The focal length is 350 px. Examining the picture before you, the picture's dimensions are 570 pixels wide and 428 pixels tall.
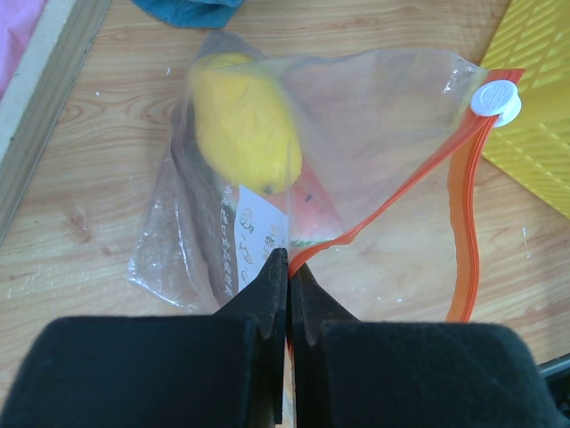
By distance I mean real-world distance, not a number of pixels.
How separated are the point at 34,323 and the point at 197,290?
0.458ft

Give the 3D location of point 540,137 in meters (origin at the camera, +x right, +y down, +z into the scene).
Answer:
(0.217, -0.069, 0.298)

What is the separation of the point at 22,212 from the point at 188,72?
0.612 ft

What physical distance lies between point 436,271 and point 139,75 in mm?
370

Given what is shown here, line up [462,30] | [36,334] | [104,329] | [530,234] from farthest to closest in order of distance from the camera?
1. [530,234]
2. [462,30]
3. [36,334]
4. [104,329]

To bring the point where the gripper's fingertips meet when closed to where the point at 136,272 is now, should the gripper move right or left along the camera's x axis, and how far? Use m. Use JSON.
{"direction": "left", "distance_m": 0.140}

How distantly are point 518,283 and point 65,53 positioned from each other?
532 mm

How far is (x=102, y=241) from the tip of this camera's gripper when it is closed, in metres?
0.231

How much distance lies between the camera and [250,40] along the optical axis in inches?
13.11

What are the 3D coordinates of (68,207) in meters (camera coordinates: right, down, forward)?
(-0.194, -0.009, 0.300)

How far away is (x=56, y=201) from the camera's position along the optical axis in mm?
298

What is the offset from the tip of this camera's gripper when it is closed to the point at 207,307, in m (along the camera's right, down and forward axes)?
(-0.078, 0.066, 0.178)

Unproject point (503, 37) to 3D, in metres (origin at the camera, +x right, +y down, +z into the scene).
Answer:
(0.227, -0.190, 0.365)

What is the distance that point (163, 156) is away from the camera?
318 millimetres

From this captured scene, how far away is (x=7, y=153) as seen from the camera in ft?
0.804

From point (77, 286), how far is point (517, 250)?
1.604 feet

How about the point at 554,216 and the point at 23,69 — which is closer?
the point at 23,69

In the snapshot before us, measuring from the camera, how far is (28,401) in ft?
0.097

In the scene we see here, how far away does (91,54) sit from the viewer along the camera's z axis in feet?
0.981

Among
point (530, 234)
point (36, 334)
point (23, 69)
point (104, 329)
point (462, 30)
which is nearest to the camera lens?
point (104, 329)

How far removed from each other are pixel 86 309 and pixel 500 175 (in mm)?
468

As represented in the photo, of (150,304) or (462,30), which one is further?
(462,30)

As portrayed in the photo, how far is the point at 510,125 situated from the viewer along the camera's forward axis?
30.4 cm

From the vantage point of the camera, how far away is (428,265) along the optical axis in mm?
396

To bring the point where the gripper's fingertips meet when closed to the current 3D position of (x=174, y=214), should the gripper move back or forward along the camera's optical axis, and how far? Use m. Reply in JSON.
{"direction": "forward", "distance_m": 0.173}

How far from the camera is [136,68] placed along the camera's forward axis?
30.9 cm

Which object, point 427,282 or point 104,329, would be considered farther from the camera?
point 427,282
